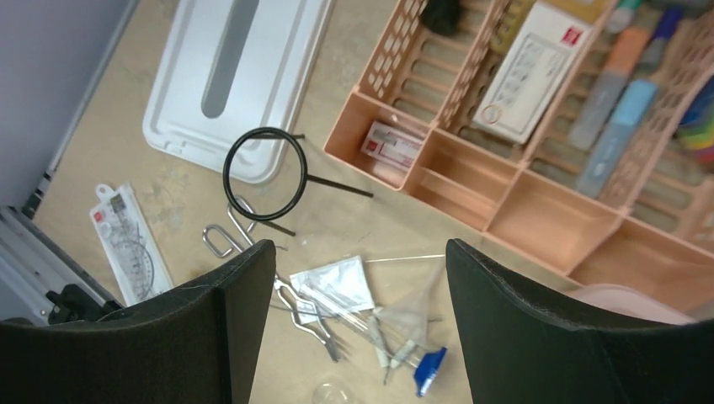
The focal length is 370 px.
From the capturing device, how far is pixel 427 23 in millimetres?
388

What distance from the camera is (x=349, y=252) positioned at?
0.420 metres

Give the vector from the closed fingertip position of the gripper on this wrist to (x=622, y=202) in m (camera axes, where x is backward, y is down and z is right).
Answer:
(-0.127, -0.020, 0.199)

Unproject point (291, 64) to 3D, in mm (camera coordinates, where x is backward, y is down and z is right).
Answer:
(-434, -171, -86)

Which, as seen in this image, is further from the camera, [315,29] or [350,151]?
[315,29]

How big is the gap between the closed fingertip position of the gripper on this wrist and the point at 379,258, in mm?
264

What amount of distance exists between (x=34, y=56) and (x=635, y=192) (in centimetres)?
73.4

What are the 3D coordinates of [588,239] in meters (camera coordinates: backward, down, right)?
(-0.311, 0.027, 0.192)

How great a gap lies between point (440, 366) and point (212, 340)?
34.8 centimetres

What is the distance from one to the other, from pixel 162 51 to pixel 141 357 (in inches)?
22.20

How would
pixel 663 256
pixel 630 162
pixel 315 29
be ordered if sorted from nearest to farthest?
pixel 630 162, pixel 663 256, pixel 315 29

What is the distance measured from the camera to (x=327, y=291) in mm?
420

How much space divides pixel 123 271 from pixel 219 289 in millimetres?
515

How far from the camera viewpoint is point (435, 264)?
0.393 m

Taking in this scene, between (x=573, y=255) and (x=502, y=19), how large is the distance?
0.229 meters

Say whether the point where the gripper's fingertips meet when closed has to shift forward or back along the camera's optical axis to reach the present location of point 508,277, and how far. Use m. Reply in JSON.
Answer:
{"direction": "back", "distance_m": 0.049}

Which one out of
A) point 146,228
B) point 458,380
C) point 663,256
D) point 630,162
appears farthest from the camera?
point 146,228

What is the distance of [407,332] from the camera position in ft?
1.288

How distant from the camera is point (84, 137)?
541 mm

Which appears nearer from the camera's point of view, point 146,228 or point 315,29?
point 315,29

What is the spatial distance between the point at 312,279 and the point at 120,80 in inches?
16.15

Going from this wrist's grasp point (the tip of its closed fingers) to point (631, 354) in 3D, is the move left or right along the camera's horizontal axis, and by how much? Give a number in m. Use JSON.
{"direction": "right", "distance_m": 0.038}

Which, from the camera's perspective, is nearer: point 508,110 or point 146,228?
point 508,110

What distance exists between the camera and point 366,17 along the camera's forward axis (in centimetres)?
42.6

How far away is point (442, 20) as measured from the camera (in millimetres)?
376

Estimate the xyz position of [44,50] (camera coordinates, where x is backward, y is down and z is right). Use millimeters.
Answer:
(-511, -223, -452)

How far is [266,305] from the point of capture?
5.31 inches
